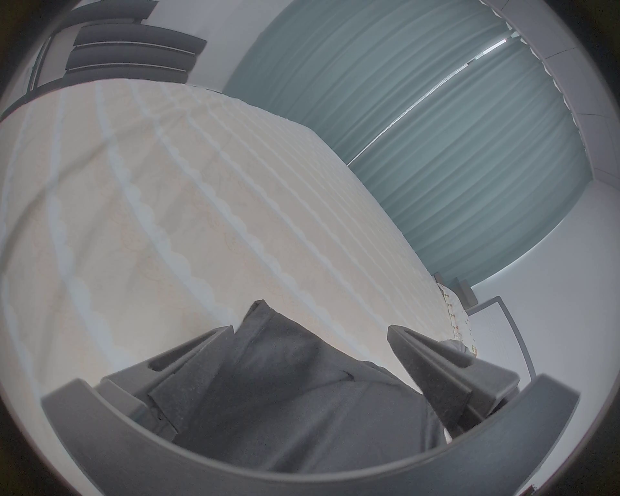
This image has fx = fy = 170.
Of the spot at <312, 207> and the spot at <314, 380>, the one in front from the camera's view is the spot at <314, 380>.
Between the spot at <302, 210> and the spot at <237, 312>, the one more in the foreground is the spot at <237, 312>.
Of the spot at <211, 109> and the spot at <336, 297>, nearest the camera position is the spot at <336, 297>.
Relative to the camera, the spot at <353, 99> sits at a depth of 101.8 centimeters.
The spot at <314, 380> lies at a distance from the spot at <211, 109> of about 50.9 centimeters.
The spot at <302, 210> and the spot at <237, 312> are 20.4 centimeters apart.
